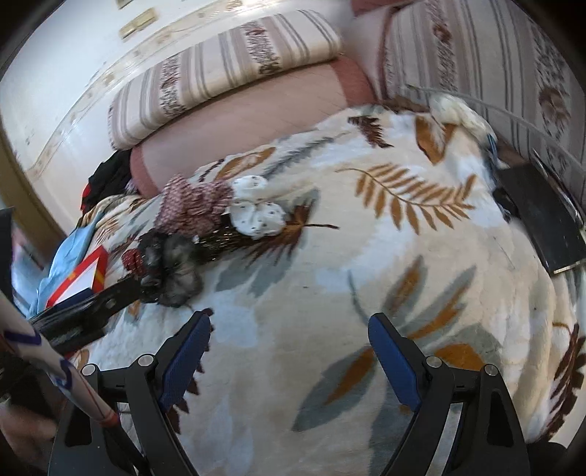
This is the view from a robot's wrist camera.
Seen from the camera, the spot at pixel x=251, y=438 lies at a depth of 115 mm.
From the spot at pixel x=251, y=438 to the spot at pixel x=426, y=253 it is 200 mm.
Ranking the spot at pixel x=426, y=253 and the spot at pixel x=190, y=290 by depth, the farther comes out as the spot at pixel x=190, y=290.
